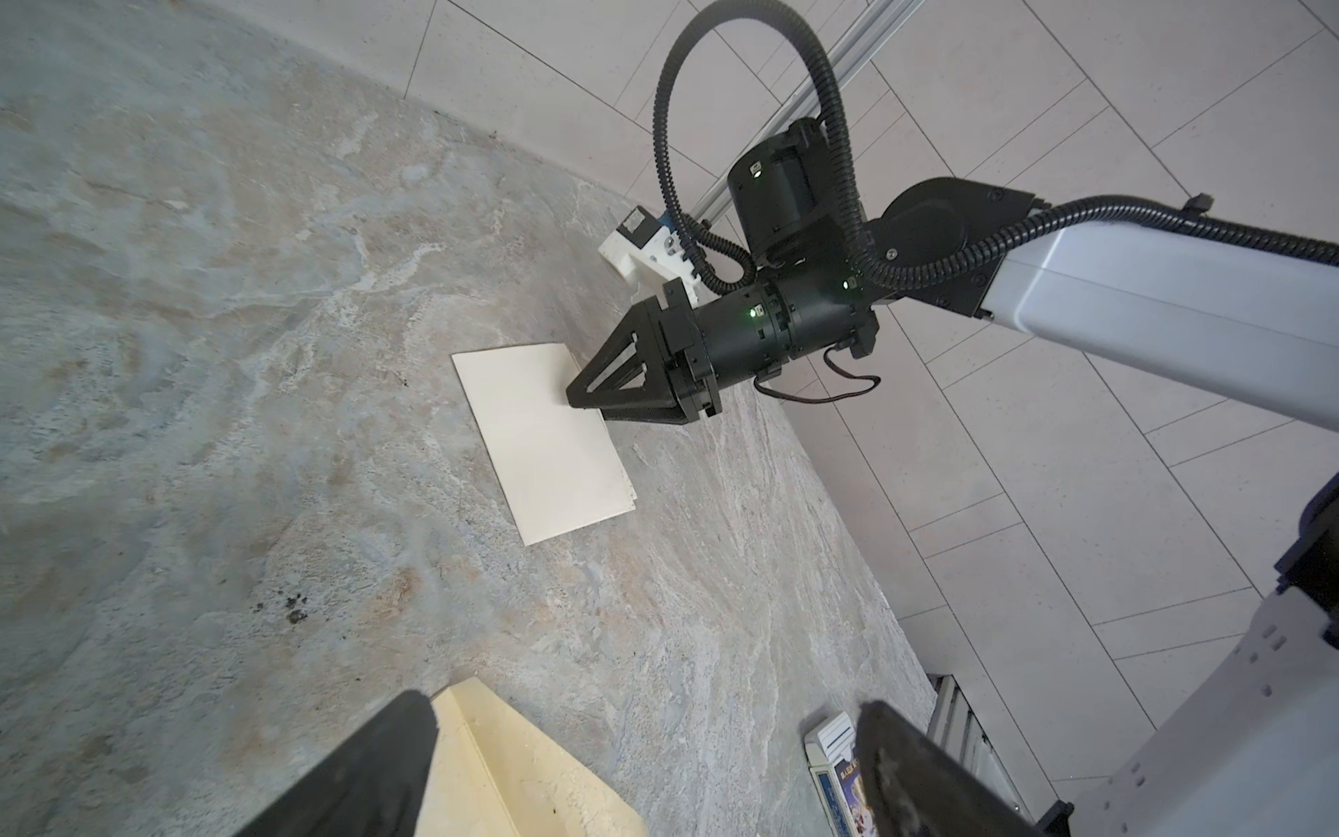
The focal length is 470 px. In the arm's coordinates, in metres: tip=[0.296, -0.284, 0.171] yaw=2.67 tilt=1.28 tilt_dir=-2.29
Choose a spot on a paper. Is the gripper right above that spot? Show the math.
Paper: pixel (565, 480)
Where the gripper would land: (379, 807)
Offset right in the image ≈ 0.062 m
Offset up in the image ≈ 0.181 m
Image right, in the arm's axes = (cos(yaw), sin(yaw)) = (cos(2.67), sin(2.67)) = (-0.891, 0.454)
Image up, in the arm's axes = (-sin(yaw), cos(yaw)) = (-0.454, -0.891)
Move = offset right × image right + offset up × image up = 0.062 × (-0.891, 0.454) + 0.181 × (-0.454, -0.891) = (-0.137, -0.133) m
Target = tip + move = (0.296, -0.284) + (-0.137, -0.133) = (0.159, -0.417) m
Length of the move = √((-0.137)² + (-0.133)²) = 0.191 m
Lined up (within 0.02 m)? 0.191 ≥ 0.02, so no
